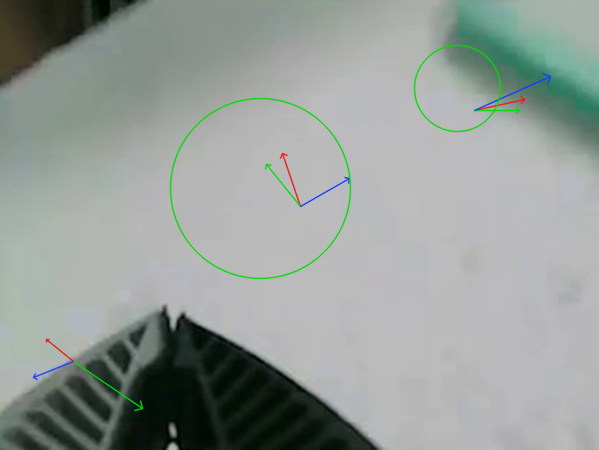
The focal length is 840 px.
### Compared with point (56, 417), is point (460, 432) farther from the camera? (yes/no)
Yes

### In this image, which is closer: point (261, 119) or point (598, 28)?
Point (598, 28)

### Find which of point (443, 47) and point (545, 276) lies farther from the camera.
Point (443, 47)

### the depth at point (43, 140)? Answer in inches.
17.5 inches

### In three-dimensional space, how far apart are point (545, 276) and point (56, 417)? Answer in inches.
7.3 inches

